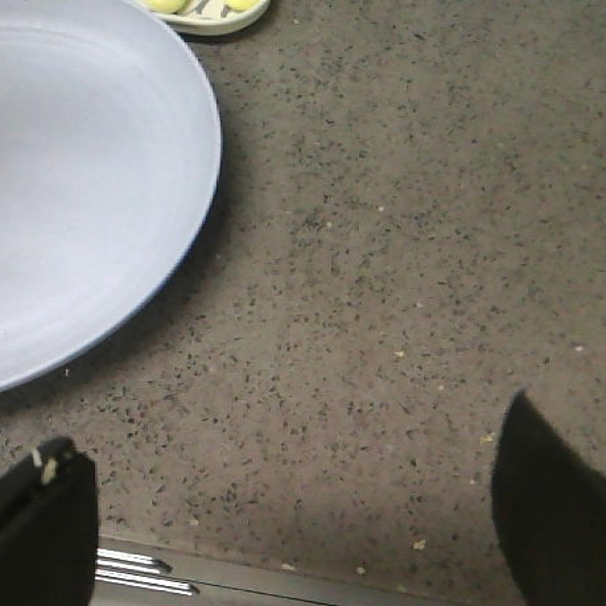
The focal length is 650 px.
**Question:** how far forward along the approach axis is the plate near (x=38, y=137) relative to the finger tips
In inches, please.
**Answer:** Approx. 8.6 inches.

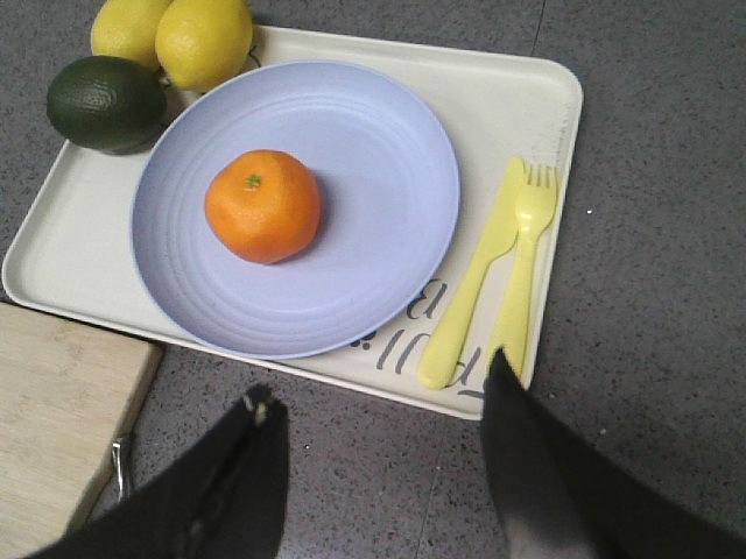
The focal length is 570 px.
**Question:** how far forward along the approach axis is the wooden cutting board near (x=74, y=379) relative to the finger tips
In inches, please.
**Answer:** Approx. 8.8 inches.

